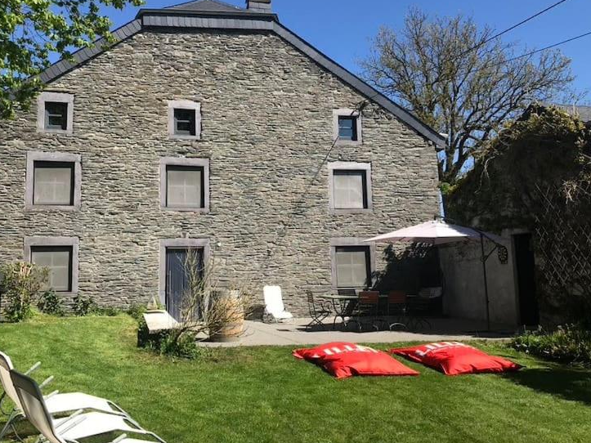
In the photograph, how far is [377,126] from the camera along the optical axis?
52.2 feet

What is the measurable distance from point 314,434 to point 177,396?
192cm

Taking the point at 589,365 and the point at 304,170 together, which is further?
the point at 304,170

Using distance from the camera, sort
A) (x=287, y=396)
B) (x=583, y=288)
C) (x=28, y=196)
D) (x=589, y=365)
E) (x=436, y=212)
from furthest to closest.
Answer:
(x=436, y=212) > (x=28, y=196) > (x=583, y=288) > (x=589, y=365) > (x=287, y=396)

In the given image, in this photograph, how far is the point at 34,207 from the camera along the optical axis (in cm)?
1305

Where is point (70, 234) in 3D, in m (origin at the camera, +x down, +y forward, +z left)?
(0.35, 13.16, 5.81)

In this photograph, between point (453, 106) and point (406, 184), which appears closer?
point (406, 184)

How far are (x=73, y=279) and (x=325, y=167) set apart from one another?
756 centimetres

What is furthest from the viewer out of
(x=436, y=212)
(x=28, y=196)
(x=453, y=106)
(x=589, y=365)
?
(x=453, y=106)

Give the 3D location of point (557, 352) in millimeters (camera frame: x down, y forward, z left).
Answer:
(2078, 8456, -4138)

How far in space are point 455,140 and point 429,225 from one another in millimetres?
13870

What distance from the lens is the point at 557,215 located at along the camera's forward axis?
1013cm

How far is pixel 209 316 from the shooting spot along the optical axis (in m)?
8.98

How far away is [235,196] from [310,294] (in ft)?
11.9

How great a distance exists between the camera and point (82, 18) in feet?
24.6

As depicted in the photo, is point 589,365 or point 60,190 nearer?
point 589,365

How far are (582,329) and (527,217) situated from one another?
2.74 m

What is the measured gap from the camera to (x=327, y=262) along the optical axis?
48.9ft

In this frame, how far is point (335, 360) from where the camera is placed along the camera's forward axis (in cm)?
721

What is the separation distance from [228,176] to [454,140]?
13125 millimetres

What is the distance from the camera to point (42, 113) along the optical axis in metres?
13.4

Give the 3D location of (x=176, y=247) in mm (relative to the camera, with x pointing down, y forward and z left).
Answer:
(697, 13967, 3243)

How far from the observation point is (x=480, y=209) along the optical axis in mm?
12581
